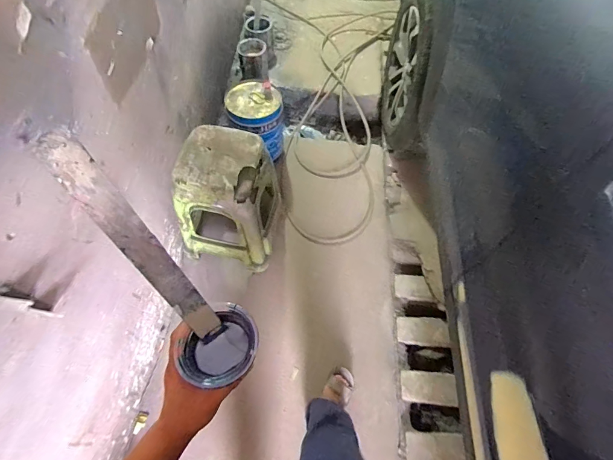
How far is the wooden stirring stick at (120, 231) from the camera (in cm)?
34.4
